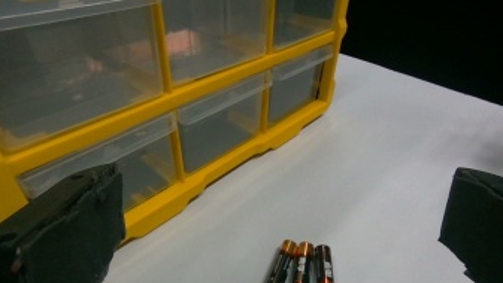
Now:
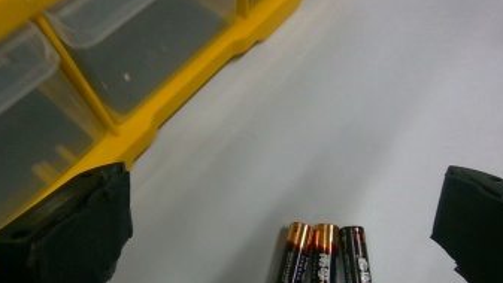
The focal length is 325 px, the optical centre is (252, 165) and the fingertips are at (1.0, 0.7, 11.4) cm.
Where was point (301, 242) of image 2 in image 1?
[289, 250]
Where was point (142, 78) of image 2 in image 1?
[203, 153]
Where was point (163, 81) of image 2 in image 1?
[213, 159]
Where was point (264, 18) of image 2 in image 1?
[276, 134]
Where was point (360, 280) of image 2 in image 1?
[324, 274]
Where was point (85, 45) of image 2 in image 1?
[187, 123]
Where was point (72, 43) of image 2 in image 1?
[182, 122]
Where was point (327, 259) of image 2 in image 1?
[304, 260]
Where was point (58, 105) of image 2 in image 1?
[152, 166]
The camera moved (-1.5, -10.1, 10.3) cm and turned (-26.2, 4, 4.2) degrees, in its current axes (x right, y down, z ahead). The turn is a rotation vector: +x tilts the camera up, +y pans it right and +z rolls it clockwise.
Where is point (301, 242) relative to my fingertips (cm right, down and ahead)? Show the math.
In image 1: (289, 250)
Lens distortion: small
Without the rotation = (289, 250) rotated by (26.2, -4, -4.2) degrees = (266, 97)
Disparity in y = 97 − 242 = -145 px
Pixels from centre = 97 − 165 = -68 px
Depth = (focal length × move down − pixels from centre × move ahead) ÷ disparity = (325 × (-10.1) − (-68) × 10.3) ÷ (-145) = (-3282.5 − (-700.4)) ÷ (-145) = -2582.1 ÷ (-145) = 17.8 cm
Right of the camera = (x − centre x) × depth ÷ focal length = (301 − 252) × 17.8 ÷ 325 = 2.7 cm
Down from the camera = (y − centre y) × depth ÷ focal length = (242 − 165) × 17.8 ÷ 325 = 4.2 cm
From the fingertips = (right, down, depth) − fingertips = (2.7, 4.2, 17.8) − (1.0, 0.7, 11.4) = (1.7, 3.5, 6.4) cm
Between the fingers? no
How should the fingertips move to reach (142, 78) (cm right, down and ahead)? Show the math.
In image 1: (203, 153)
Lens distortion: small
Without the rotation = (203, 153) rotated by (26.2, -4, -4.2) degrees = (164, -6)
Disparity in y = -6 − 78 = -84 px
Pixels from centre = -6 − 165 = -171 px
Depth = (focal length × move down − pixels from centre × move ahead) ÷ disparity = (325 × (-10.1) − (-171) × 10.3) ÷ (-84) = (-3282.5 − (-1761.3)) ÷ (-84) = -1521.2 ÷ (-84) = 18.1 cm
Right of the camera = (x − centre x) × depth ÷ focal length = (142 − 252) × 18.1 ÷ 325 = -6.1 cm
Down from the camera = (y − centre y) × depth ÷ focal length = (78 − 165) × 18.1 ÷ 325 = -4.8 cm
From the fingertips = (right, down, depth) − fingertips = (-6.1, -4.8, 18.1) − (1.0, 0.7, 11.4) = (-7.1, -5.5, 6.7) cm
Between the fingers? no
